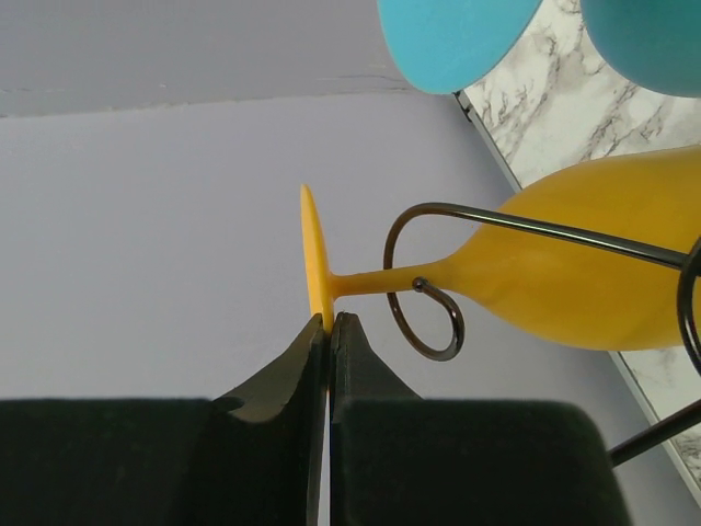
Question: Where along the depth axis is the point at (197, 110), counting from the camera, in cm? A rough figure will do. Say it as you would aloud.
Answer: forty-eight centimetres

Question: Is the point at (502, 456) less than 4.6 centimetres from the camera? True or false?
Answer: true

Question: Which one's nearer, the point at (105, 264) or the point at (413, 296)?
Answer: the point at (105, 264)

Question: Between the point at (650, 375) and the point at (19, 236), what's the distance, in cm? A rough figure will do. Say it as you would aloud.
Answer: fifty-nine centimetres

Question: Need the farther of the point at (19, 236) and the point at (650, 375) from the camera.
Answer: the point at (650, 375)

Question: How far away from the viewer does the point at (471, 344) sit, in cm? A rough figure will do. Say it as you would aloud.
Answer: forty-five centimetres

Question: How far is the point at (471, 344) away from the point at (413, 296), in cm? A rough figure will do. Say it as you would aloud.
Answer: eight centimetres

